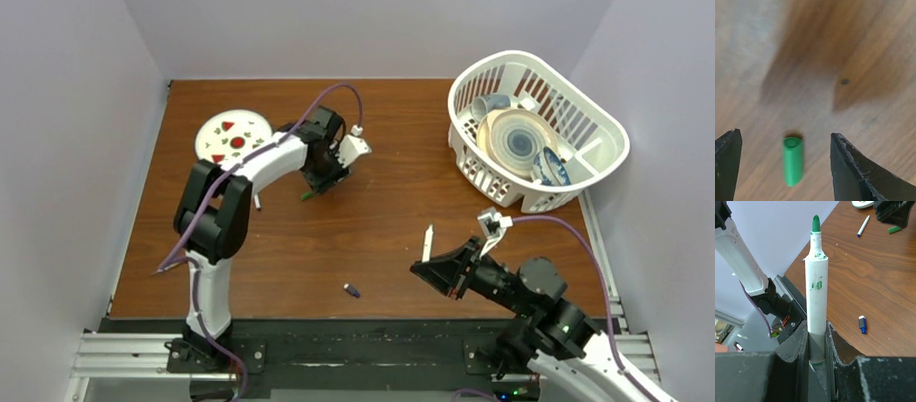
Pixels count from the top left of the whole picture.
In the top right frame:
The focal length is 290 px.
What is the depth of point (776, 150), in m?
0.184
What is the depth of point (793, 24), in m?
0.140
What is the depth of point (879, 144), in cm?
16.8
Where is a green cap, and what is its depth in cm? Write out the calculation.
Position in the image: (793, 162)
Edge pixels: (793, 133), (793, 186)
Apparent size = 186 - 133 = 53 px
Physical size: about 3.4 cm
Distance from the camera = focal length * physical size / apparent size = 290 * 3.4 / 53 = 18.6 cm
